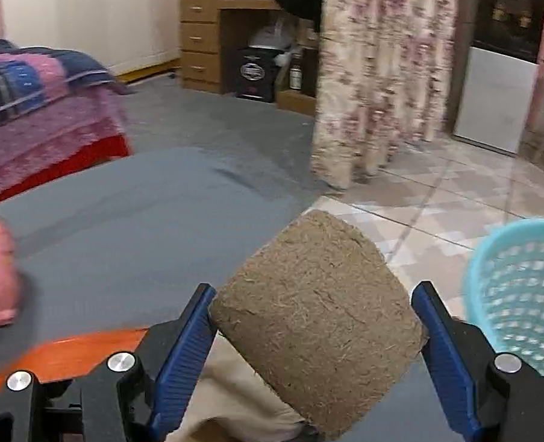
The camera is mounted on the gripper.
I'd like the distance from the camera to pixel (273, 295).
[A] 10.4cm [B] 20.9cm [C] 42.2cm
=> A
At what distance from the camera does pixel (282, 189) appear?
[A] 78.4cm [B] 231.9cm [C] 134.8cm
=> C
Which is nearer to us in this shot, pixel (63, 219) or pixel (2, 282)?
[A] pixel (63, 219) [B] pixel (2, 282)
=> B
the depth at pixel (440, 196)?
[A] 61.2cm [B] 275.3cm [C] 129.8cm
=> C
